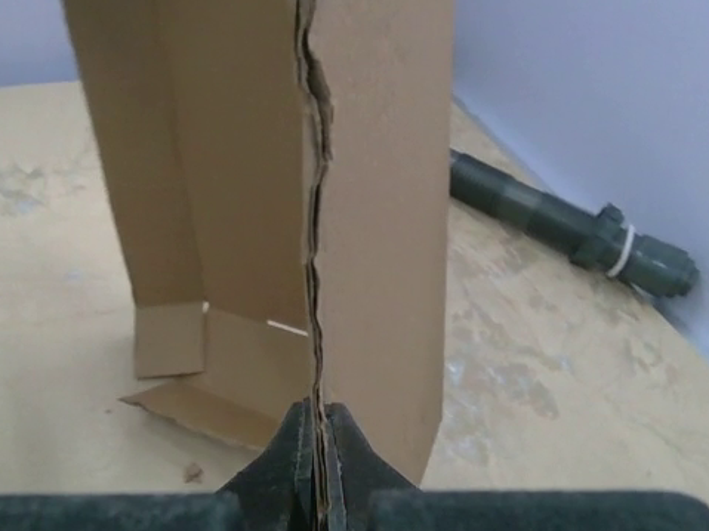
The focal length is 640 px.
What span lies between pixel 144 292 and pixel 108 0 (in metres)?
0.216

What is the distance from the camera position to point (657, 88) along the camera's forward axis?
0.654m

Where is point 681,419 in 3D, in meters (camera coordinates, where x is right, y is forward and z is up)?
(0.276, 0.549, -0.130)

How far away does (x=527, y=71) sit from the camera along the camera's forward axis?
808mm

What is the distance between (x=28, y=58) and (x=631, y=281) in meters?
0.726

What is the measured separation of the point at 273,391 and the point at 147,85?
232mm

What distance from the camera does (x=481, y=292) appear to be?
623 mm

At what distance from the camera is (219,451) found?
0.455m

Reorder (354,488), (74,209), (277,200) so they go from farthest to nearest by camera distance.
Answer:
(74,209) > (277,200) > (354,488)

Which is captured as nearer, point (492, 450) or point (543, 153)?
point (492, 450)

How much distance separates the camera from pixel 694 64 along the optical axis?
61.5cm

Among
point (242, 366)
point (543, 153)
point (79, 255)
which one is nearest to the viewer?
point (242, 366)

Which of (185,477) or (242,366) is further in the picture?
(242,366)

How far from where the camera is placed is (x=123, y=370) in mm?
491

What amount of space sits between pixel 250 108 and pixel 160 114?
62mm

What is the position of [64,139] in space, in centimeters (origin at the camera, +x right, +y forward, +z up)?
(-31.7, 69.0, 13.7)

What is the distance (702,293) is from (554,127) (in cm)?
26.1

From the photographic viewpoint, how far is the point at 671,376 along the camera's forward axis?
584mm

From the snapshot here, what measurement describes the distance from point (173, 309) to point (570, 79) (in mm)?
524

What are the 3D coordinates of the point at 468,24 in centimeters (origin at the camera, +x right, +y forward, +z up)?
(15.5, 89.5, 33.1)

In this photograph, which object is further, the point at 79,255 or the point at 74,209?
the point at 74,209

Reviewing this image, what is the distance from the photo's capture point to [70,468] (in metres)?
0.428

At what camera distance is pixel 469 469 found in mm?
481
